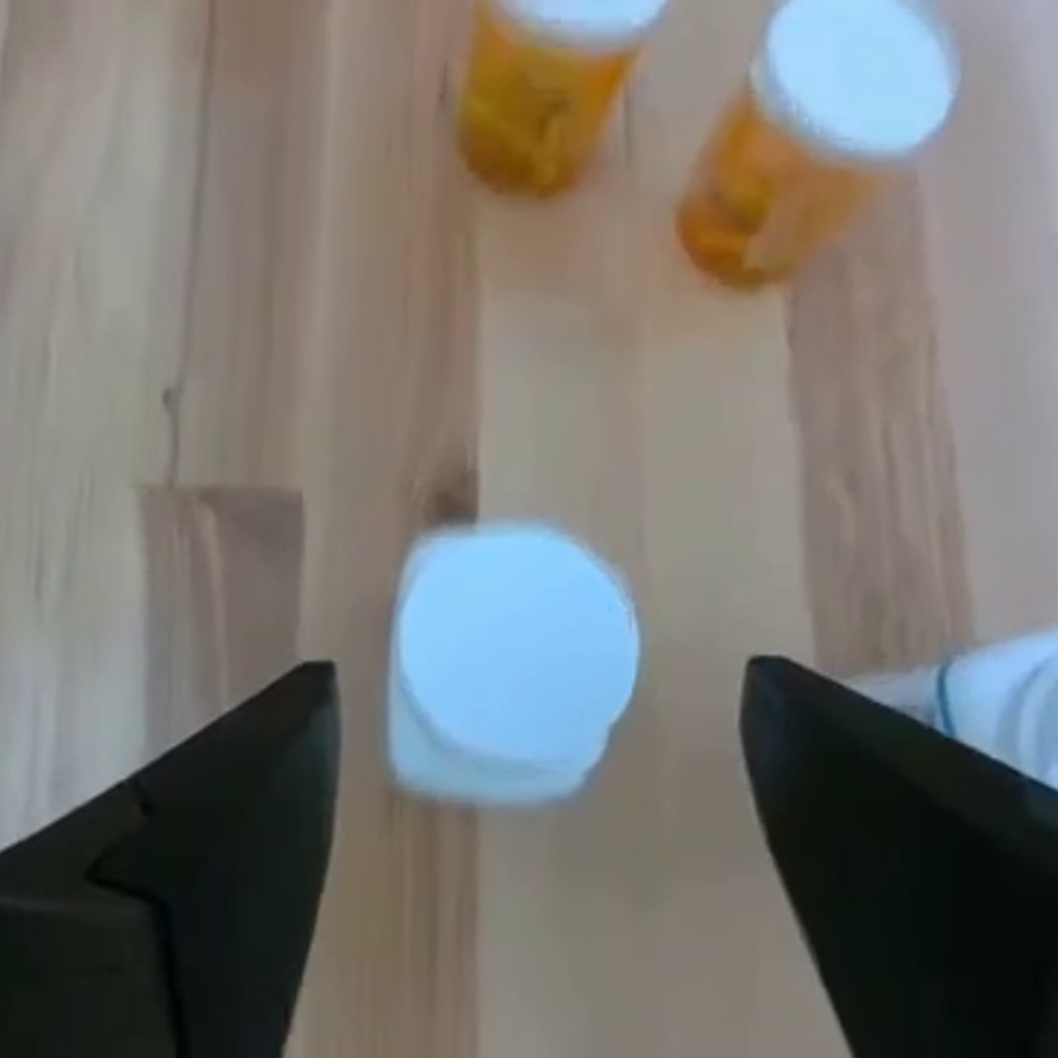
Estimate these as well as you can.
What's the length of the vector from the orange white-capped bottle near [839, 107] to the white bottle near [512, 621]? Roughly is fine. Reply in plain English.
Looks like 6 in.
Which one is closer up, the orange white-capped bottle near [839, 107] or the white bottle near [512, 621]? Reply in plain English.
The white bottle is closer to the camera.
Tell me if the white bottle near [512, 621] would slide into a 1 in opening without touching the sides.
Nope
